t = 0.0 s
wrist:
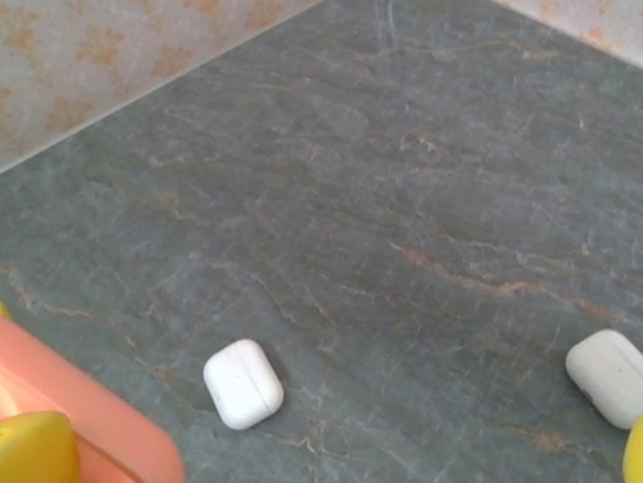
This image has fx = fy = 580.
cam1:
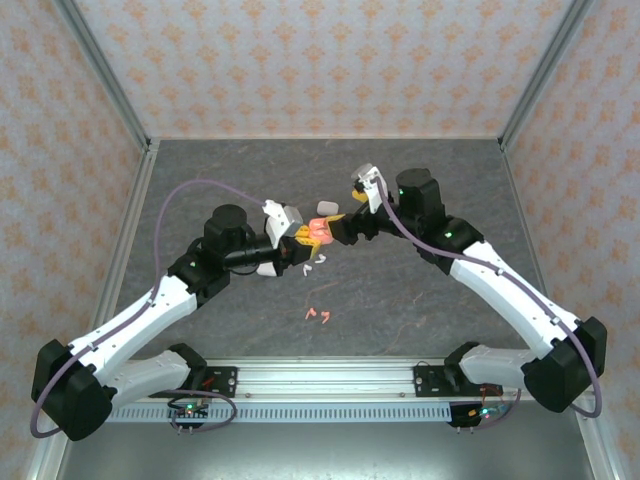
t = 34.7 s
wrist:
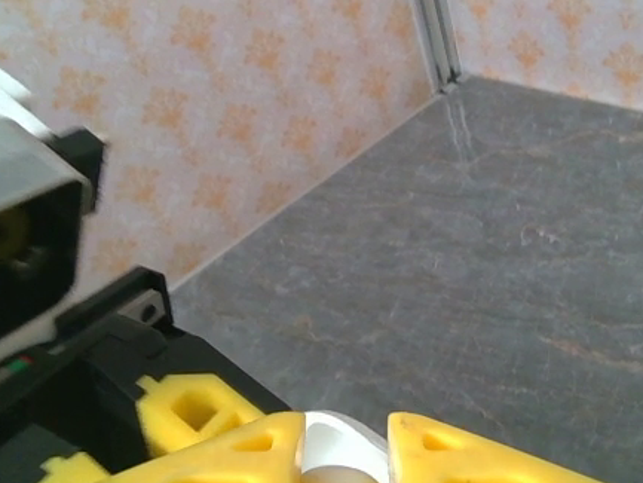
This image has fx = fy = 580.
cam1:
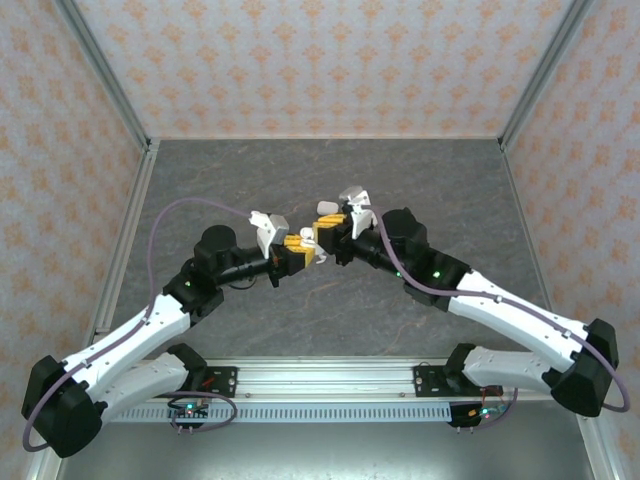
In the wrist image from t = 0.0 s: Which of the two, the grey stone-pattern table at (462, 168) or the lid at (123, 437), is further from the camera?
grey stone-pattern table
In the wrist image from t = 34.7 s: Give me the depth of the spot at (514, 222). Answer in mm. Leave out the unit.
564
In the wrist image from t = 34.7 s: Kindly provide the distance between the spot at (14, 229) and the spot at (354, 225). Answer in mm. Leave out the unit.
548
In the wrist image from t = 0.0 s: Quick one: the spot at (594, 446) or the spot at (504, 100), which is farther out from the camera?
spot at (504, 100)
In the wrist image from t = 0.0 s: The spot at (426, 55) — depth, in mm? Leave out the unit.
618
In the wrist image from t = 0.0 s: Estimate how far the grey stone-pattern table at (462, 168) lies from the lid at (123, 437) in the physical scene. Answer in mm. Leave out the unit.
446
